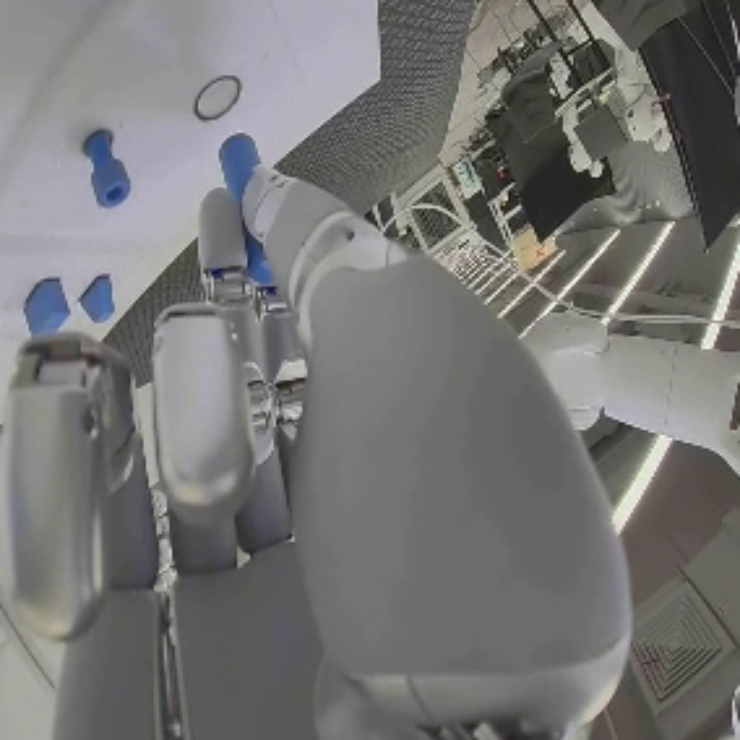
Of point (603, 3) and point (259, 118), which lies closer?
point (259, 118)

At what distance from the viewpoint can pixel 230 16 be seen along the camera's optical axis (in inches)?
3.51

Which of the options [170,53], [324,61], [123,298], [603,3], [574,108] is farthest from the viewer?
[574,108]

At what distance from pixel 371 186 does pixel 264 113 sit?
0.32 m

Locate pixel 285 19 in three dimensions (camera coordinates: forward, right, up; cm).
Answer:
(10.7, -3.3, 11.0)

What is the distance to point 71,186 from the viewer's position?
9.8cm

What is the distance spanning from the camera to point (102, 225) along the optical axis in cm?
13.3

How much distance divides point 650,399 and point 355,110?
1.321 ft

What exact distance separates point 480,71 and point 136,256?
239.8 cm

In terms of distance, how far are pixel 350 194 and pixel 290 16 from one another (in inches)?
12.24

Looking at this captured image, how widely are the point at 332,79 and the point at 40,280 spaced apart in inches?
6.97

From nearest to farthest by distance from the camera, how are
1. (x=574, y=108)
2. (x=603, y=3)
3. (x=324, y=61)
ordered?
(x=324, y=61), (x=603, y=3), (x=574, y=108)

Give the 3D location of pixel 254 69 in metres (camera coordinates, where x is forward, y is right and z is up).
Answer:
(0.120, -0.049, 0.101)

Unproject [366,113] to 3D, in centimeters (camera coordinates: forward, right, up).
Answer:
(24.2, -0.2, 15.9)

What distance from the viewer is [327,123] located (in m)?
0.22

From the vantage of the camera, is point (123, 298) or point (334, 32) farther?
point (123, 298)

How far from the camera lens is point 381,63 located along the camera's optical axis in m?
0.19

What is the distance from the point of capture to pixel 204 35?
0.290 ft

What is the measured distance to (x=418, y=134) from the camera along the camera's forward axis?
1.240ft

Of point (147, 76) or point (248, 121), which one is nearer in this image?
point (147, 76)

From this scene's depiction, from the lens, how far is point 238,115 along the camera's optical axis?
140 mm

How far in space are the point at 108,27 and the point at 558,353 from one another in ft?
1.47

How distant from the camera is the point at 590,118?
5.974 ft
